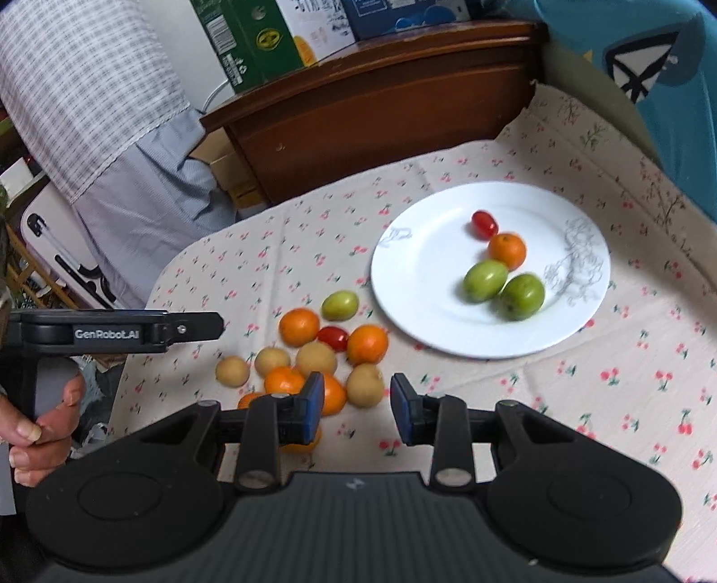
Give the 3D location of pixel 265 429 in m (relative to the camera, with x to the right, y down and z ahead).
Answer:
(-0.023, 0.034, 0.075)

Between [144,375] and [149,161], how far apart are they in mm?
461

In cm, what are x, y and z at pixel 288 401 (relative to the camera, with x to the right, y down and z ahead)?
(-2.3, 3.6, 10.4)

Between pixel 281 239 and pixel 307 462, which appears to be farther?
pixel 281 239

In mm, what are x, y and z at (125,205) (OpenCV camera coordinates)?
(-486, -185, 563)

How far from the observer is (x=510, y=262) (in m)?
0.240

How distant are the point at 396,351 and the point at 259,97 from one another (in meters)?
0.371

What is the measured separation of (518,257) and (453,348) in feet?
0.299

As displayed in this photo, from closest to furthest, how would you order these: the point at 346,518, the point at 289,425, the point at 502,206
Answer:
the point at 346,518, the point at 289,425, the point at 502,206

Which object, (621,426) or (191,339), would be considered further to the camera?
(191,339)

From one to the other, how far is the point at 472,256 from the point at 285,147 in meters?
0.329

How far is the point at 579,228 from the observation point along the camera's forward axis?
24.5 centimetres

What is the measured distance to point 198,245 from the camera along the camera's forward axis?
46.9 cm

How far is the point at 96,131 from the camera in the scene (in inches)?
17.75

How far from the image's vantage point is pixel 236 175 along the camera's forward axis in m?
0.629

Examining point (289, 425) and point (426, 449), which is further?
point (426, 449)

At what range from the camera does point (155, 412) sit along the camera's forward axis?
0.279 m

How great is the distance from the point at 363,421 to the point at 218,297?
243 mm

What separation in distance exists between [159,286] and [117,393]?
183 millimetres

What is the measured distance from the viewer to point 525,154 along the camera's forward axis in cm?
35.8

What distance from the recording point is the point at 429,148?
44.2 cm

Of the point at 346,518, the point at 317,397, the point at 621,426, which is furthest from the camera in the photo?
the point at 621,426

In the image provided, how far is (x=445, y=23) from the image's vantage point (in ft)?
1.435
